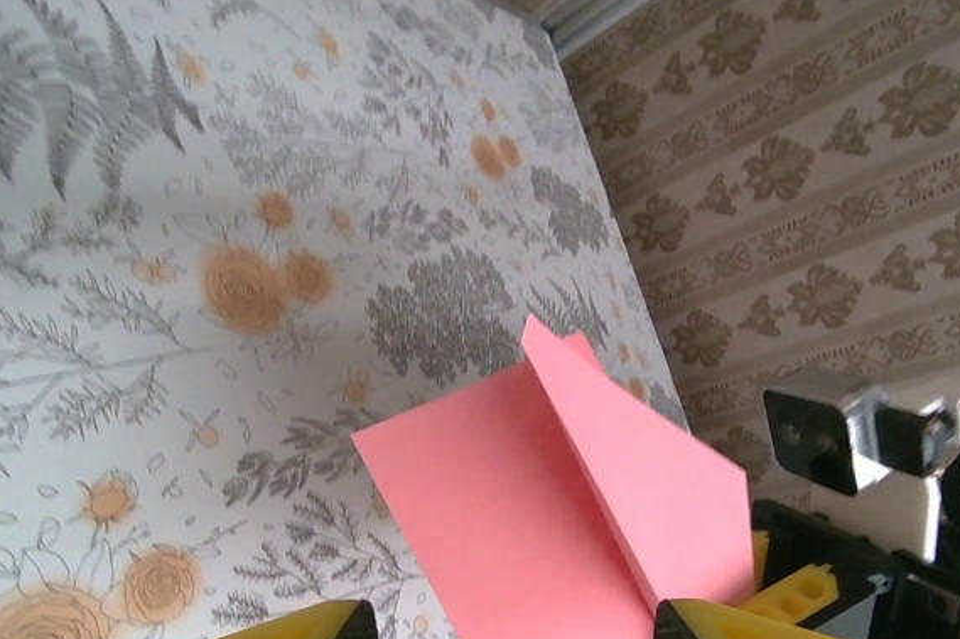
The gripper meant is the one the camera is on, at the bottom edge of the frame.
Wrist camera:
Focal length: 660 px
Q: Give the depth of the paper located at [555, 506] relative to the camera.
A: 21.0 centimeters
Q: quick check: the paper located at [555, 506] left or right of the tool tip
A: Right
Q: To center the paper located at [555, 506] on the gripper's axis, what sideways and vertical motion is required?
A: Right: 1.5 centimeters, down: 5.4 centimeters
